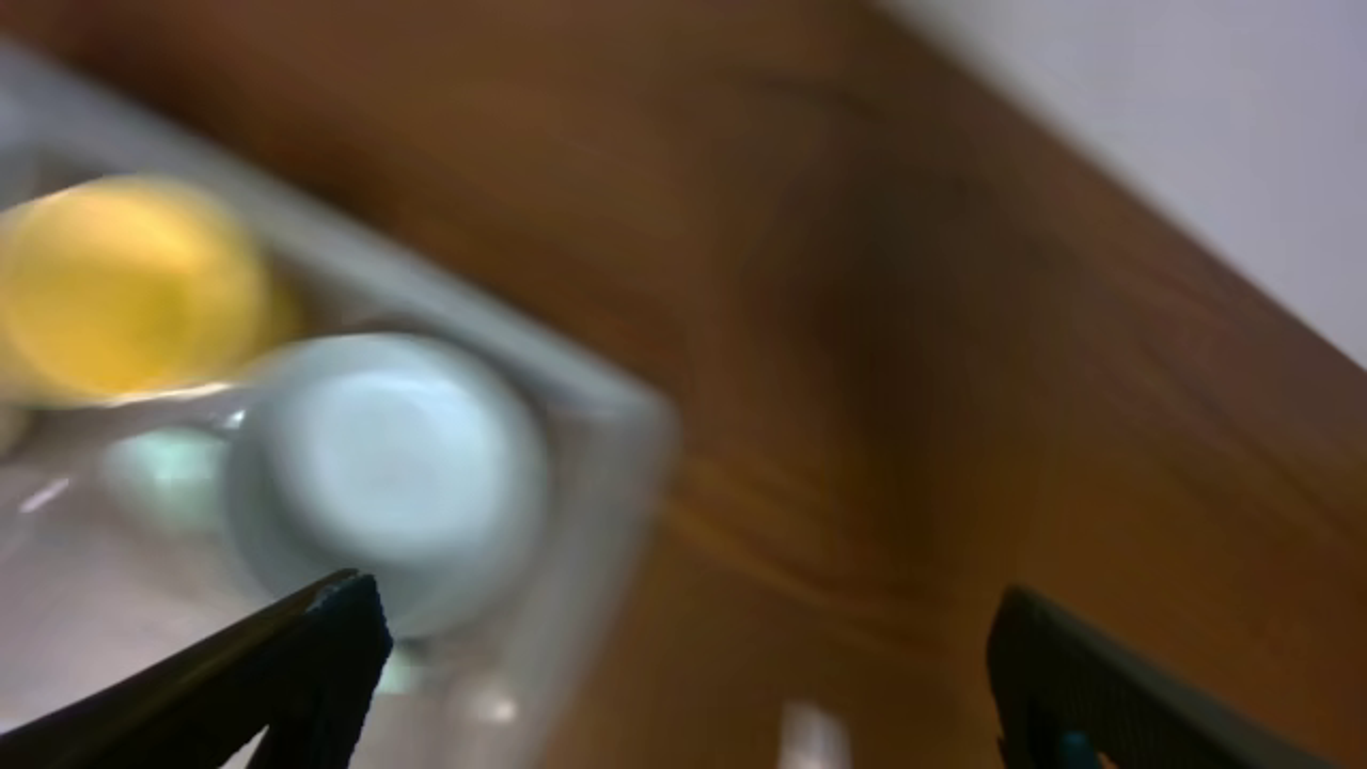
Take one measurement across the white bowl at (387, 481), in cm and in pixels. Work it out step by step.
Physical size ≈ 14.3 cm
Edge pixels: (241, 431), (536, 529)
Size in the image = sqrt((536 - 241)^2 + (529 - 431)^2) = 311 px
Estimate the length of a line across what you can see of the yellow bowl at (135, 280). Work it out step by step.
Physical size ≈ 7.4 cm
Edge pixels: (135, 178), (135, 396)
Size in the image = 396 - 178 = 218 px
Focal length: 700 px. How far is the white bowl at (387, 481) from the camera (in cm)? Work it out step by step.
Distance = focal length * physical size / size in the image = 700 * 14.3 / 311 = 32.2 cm
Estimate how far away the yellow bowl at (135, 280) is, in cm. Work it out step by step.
Distance = focal length * physical size / size in the image = 700 * 7.4 / 218 = 23.8 cm
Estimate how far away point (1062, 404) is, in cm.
43.4
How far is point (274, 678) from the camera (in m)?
0.07
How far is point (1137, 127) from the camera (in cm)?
40.8
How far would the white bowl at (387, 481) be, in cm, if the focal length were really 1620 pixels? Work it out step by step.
Distance = focal length * physical size / size in the image = 1620 * 14.3 / 311 = 74.5 cm
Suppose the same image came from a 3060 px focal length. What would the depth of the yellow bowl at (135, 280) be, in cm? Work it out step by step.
Distance = focal length * physical size / size in the image = 3060 * 7.4 / 218 = 103.9 cm
